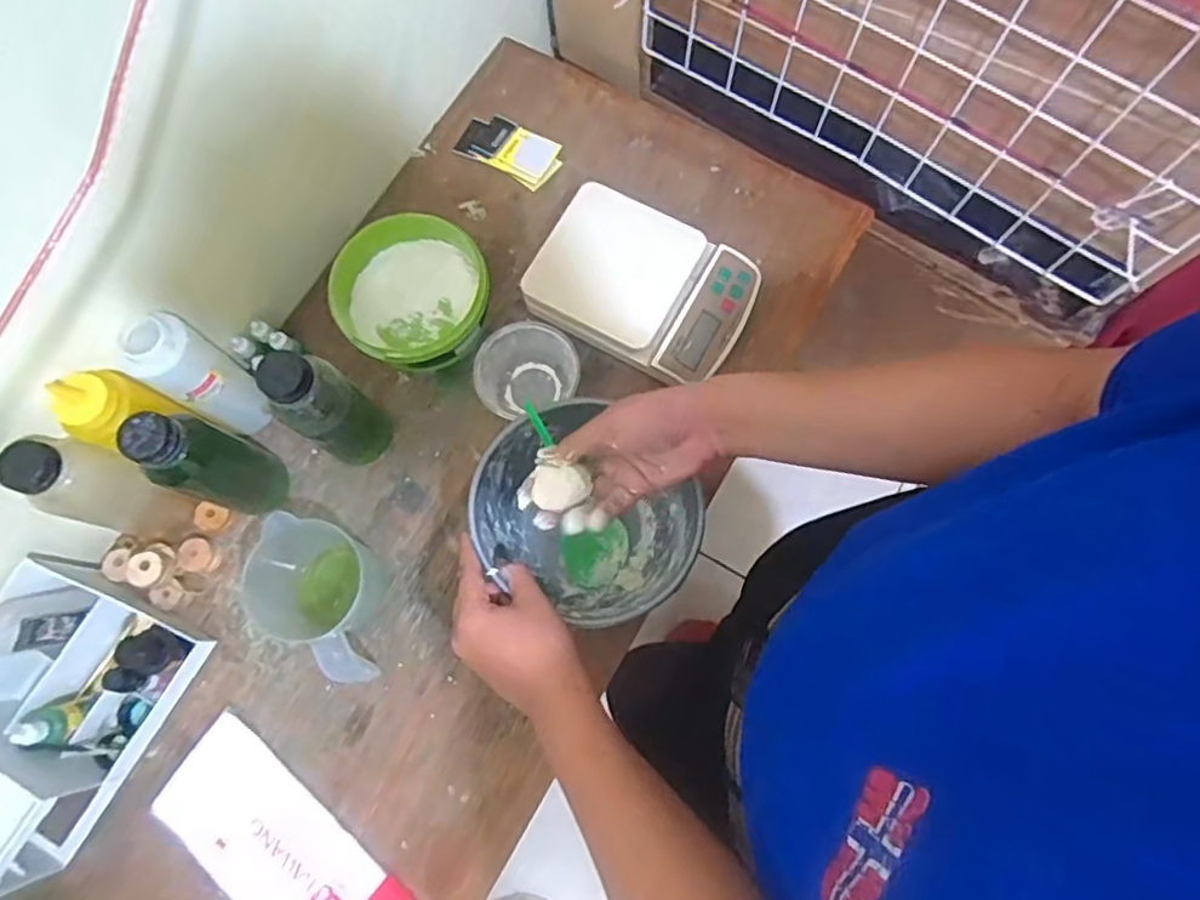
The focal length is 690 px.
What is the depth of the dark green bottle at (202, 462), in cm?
62.6
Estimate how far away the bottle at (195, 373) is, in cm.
64.0
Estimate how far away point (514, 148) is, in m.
0.804
